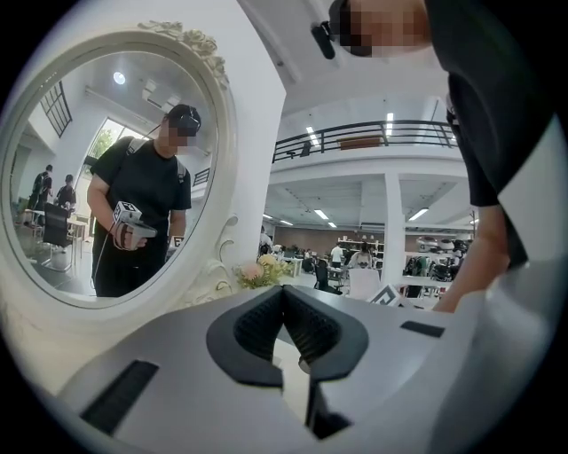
- Determine the distance from point (x=297, y=223) to point (x=291, y=304). [m] Format: JSON
- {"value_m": 4.58}
- Depth estimate for point (x=359, y=133), please. [m] Format: JSON
- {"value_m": 2.27}
- distance from camera to point (x=316, y=225)? [m] Format: JSON
- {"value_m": 4.72}
- Compare point (x=307, y=135) with point (x=291, y=304): which one is closer to the camera? Format: JSON
- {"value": "point (x=291, y=304)"}
- Which is at a greater distance from the camera, point (x=297, y=223) or point (x=330, y=191)? Format: JSON
- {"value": "point (x=297, y=223)"}
- How far is point (x=314, y=186) from where the picture was taken? [m] Format: JSON
- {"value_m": 2.91}
- Point (x=314, y=186) from point (x=359, y=133), distance? [m] Format: JSON
- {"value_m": 1.54}
- Give me the direct distance from point (x=307, y=135) to point (x=316, y=225). [m] Format: JSON
- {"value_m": 2.97}
